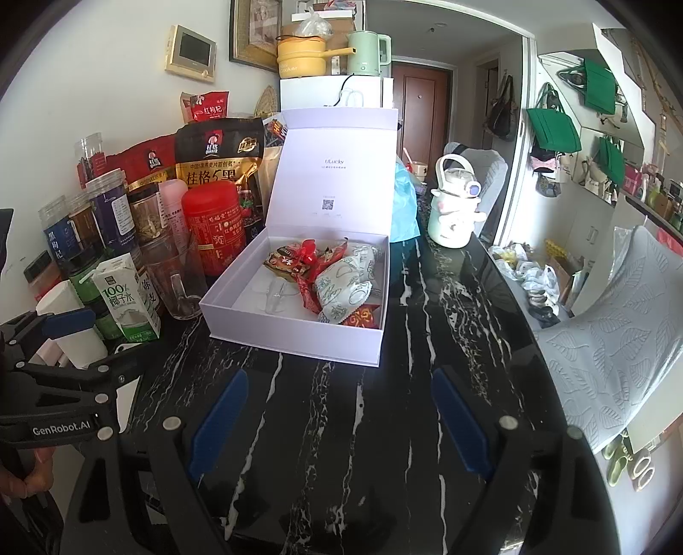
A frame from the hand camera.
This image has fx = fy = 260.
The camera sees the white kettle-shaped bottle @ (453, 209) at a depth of 0.46 m.
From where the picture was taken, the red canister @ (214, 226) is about 0.37 m away.
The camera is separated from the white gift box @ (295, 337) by 0.29 m.
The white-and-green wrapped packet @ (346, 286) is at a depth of 0.31 m.
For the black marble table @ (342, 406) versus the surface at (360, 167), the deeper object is the surface at (360, 167).
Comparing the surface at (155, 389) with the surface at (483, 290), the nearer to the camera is the surface at (155, 389).
